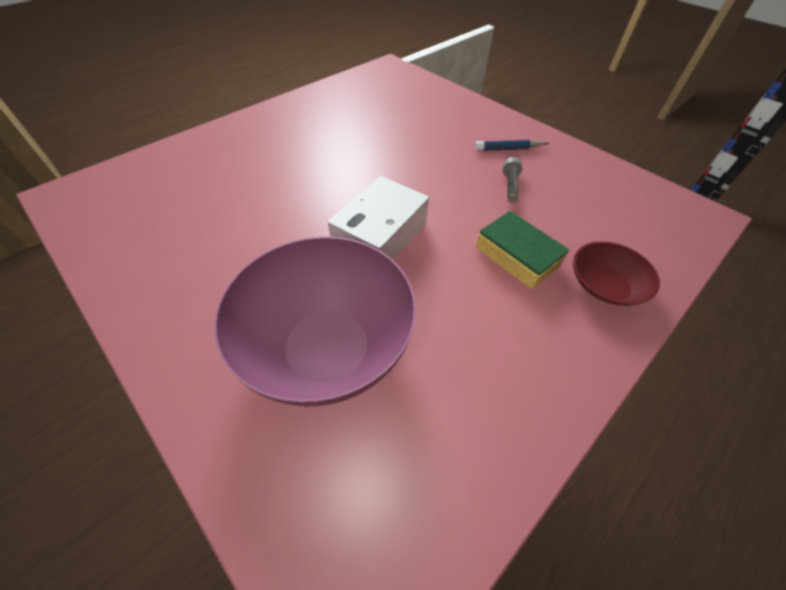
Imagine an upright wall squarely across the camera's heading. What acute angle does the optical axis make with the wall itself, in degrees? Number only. 37
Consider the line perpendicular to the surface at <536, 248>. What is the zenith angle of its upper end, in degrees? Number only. 0
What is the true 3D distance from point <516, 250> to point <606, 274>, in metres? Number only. 0.13
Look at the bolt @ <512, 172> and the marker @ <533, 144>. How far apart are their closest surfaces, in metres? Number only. 0.06
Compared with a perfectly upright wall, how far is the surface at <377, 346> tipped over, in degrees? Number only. 48
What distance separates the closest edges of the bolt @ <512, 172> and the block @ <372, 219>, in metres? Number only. 0.13
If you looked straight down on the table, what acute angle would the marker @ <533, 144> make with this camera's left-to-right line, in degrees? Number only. 5
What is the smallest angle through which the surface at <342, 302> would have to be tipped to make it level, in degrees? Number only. 40
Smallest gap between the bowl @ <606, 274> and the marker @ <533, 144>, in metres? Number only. 0.25
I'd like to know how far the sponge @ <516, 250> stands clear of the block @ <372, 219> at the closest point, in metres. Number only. 0.08
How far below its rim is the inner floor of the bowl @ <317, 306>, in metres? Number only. 0.07
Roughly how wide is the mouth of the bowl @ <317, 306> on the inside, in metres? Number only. 0.19
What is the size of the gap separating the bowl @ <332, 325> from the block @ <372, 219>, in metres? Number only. 0.03
